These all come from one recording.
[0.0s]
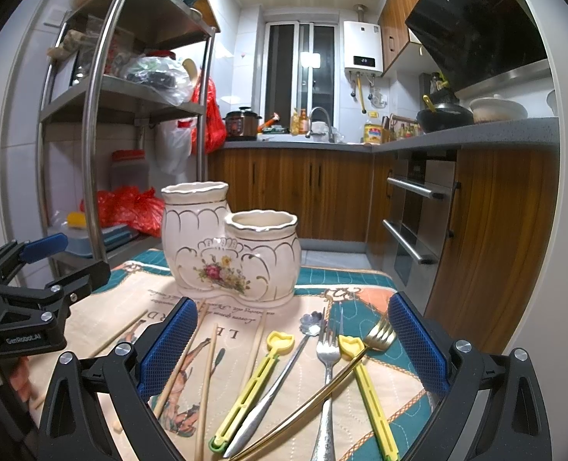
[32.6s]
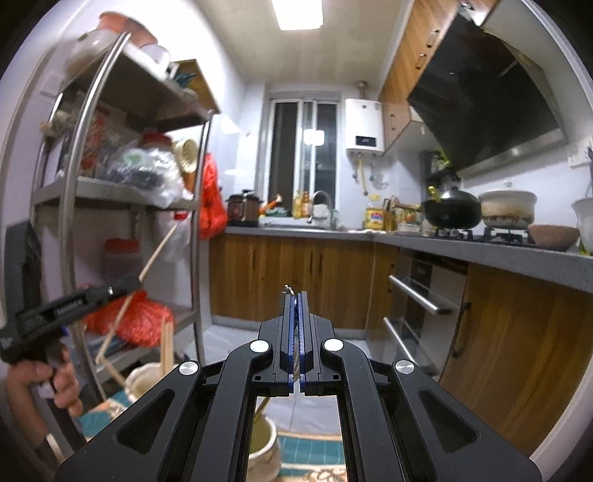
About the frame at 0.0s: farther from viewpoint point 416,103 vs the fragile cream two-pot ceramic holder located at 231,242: Point 416,103
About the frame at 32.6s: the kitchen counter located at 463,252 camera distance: 42.9 centimetres
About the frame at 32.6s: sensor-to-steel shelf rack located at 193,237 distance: 80.7 centimetres
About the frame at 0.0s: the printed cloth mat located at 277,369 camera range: 17.6 centimetres
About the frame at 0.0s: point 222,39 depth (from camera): 151.5 centimetres
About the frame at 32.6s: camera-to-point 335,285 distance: 155.4 centimetres
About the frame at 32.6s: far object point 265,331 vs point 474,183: Point 474,183
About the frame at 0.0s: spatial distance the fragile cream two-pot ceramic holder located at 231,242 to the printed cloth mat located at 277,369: 13.7 centimetres
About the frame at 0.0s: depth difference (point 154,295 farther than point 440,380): 21.5 centimetres
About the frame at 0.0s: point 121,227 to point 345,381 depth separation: 37.4 centimetres
